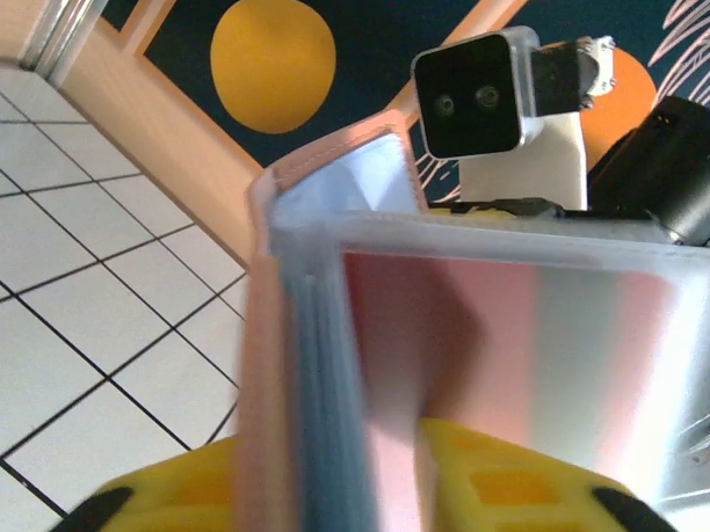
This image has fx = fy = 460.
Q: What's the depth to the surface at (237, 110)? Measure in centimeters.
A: 65.3 centimeters
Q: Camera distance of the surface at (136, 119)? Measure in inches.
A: 26.7 inches
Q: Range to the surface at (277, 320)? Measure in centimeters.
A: 7.4 centimeters
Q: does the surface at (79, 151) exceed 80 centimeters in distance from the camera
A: no
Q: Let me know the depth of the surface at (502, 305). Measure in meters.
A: 0.091 meters
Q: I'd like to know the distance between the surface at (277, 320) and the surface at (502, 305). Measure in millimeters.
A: 45 millimeters
